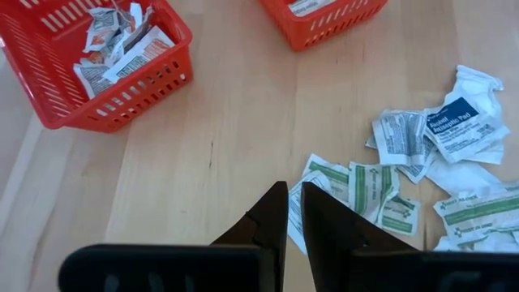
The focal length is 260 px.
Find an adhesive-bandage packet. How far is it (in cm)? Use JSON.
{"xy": [103, 28], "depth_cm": 24.4}
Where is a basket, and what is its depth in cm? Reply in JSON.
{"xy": [44, 24], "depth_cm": 24.2}
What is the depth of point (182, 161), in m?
0.218
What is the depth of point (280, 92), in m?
0.235
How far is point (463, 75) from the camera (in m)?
0.225
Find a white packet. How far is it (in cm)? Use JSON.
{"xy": [399, 126], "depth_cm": 21.0}
